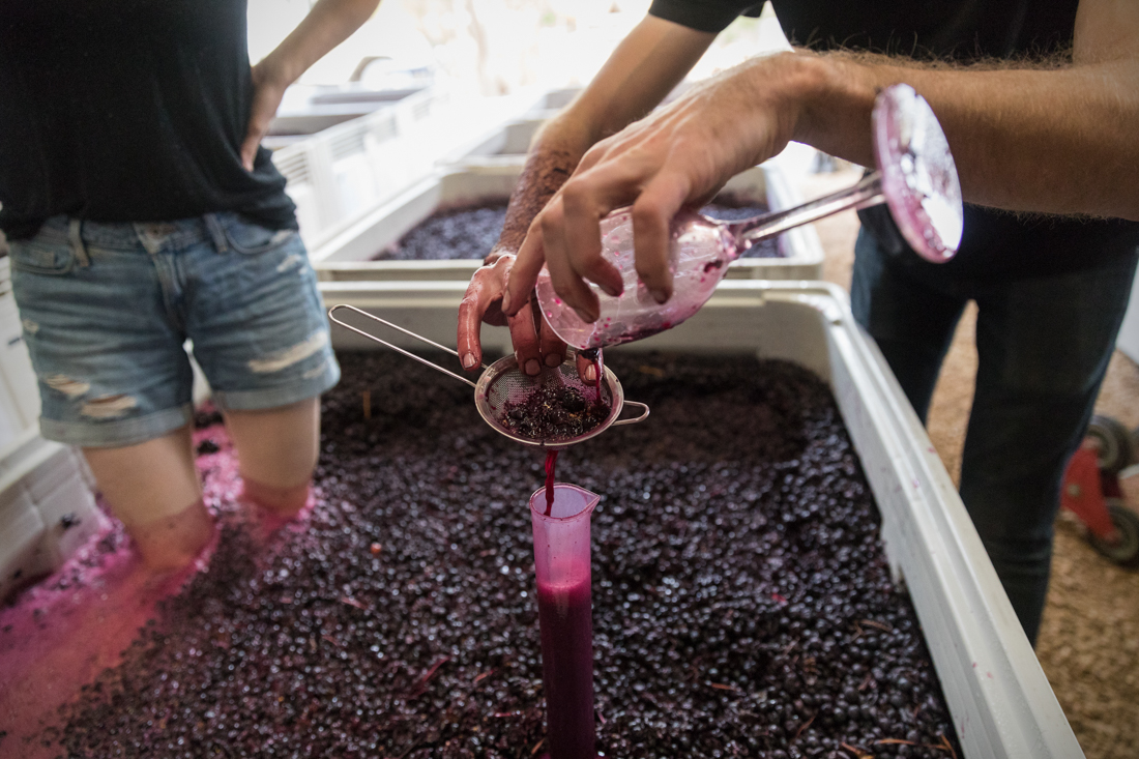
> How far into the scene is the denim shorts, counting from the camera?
40 inches.
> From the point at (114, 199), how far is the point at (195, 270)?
5 inches.
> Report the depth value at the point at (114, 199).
36 inches.
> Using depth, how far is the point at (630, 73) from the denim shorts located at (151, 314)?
27 inches.
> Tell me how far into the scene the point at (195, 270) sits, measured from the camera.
39 inches.
